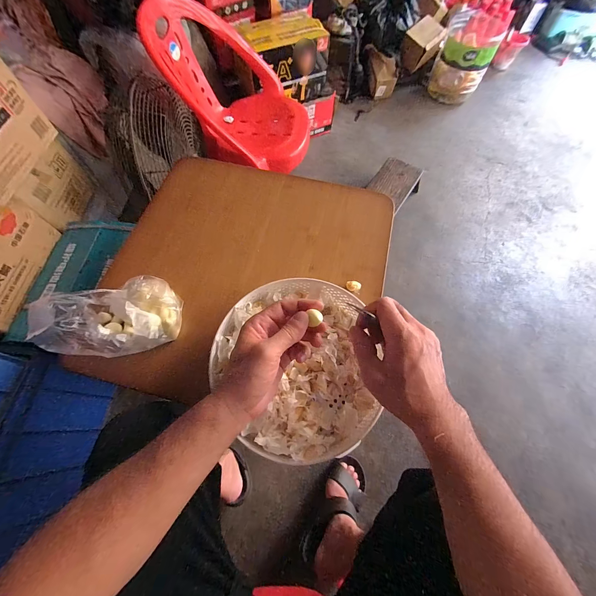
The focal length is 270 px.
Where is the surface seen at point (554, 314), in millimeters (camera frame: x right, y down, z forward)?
(888, 56, 940)

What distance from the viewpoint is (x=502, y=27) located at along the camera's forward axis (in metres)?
1.531

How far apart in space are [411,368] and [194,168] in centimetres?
58.4

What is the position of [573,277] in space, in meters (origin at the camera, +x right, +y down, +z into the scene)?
(1.042, -0.079, 1.025)

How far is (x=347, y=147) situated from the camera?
132.2 centimetres

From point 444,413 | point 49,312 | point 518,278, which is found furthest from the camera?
point 518,278

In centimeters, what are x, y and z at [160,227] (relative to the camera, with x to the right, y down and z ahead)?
(-26.2, -13.4, 51.7)

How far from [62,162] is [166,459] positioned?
2.652ft

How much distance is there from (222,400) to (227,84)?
4.666ft

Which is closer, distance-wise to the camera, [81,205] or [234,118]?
[81,205]

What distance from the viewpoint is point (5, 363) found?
51.2 centimetres

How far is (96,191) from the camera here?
31.36 inches

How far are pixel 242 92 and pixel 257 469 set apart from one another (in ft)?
4.790

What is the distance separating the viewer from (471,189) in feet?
3.970

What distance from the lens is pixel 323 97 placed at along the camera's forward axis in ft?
3.977

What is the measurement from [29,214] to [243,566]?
95.4 cm

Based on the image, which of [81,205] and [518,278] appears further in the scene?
[518,278]

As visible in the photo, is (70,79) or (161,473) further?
(70,79)

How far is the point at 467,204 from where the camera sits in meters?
1.165

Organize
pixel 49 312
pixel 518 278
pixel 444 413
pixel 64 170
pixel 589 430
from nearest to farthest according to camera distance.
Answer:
pixel 444 413, pixel 49 312, pixel 64 170, pixel 589 430, pixel 518 278

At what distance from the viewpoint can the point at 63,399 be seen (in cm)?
60.3

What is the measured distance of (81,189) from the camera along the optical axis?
29.53 inches

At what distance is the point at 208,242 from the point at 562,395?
1116mm
